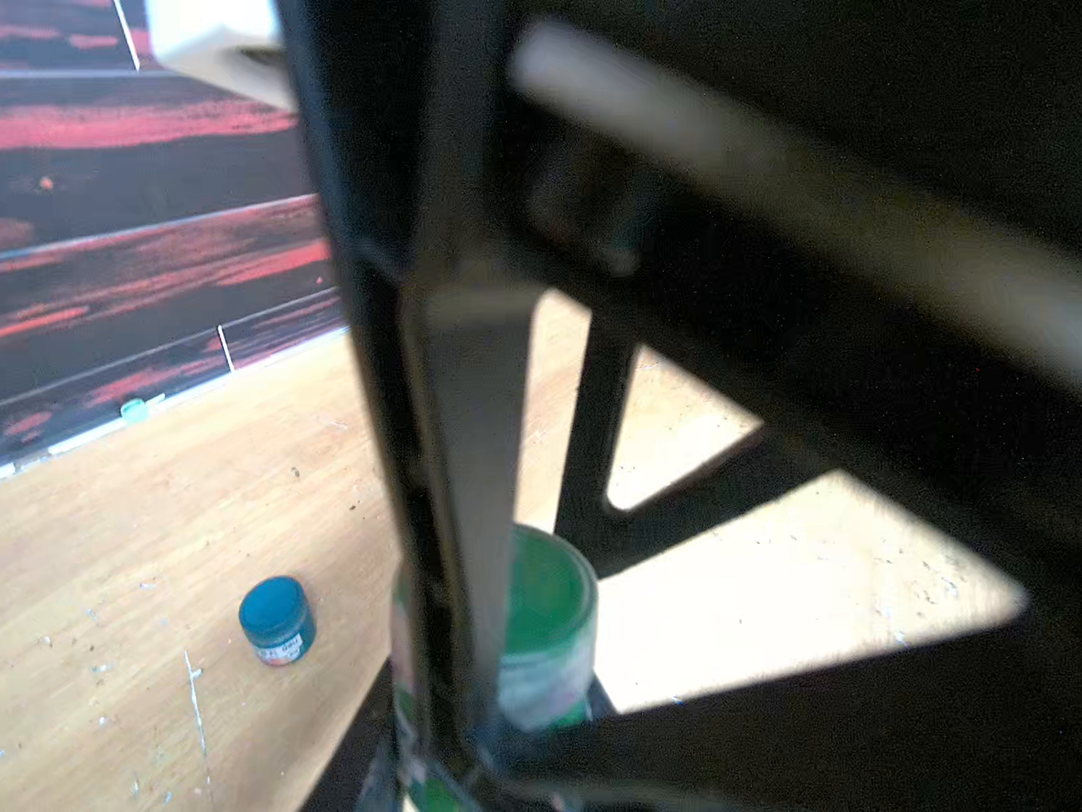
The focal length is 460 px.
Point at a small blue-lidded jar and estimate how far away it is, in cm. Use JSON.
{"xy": [277, 618], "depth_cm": 23.7}
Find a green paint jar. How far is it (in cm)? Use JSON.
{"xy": [546, 675], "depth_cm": 6.8}
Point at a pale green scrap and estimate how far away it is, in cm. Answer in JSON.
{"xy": [134, 410], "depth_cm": 45.6}
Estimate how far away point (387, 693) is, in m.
0.077
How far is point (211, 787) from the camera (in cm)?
21.0
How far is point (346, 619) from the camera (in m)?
0.272
